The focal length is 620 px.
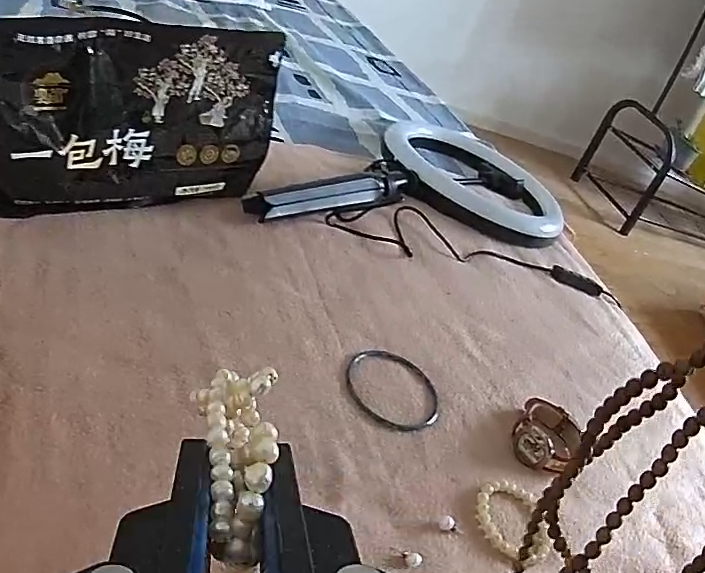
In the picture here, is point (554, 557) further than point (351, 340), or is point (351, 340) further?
point (351, 340)

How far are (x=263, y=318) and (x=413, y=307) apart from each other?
14.2cm

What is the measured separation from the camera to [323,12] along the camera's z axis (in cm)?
132.9

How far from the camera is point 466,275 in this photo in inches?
23.25

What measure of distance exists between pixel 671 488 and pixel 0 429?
51.9cm

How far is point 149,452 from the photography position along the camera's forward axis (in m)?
0.31

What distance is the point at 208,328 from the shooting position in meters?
0.40

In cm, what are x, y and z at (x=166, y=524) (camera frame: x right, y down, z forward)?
(-2.9, 3.8, 9.0)

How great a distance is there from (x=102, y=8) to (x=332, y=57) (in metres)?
0.41

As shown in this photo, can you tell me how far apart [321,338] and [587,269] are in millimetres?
449

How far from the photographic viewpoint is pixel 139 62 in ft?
1.31

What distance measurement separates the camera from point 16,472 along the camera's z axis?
0.26m

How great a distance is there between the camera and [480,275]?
60.1 centimetres

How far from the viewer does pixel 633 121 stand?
2.07 m

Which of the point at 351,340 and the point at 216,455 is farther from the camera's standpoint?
the point at 351,340

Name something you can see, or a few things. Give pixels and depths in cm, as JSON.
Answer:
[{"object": "blanket-covered bed", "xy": [128, 313], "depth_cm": 37.7}]

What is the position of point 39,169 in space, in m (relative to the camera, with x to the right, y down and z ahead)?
(-0.217, -0.085, 0.389)

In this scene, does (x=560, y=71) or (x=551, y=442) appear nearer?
(x=551, y=442)
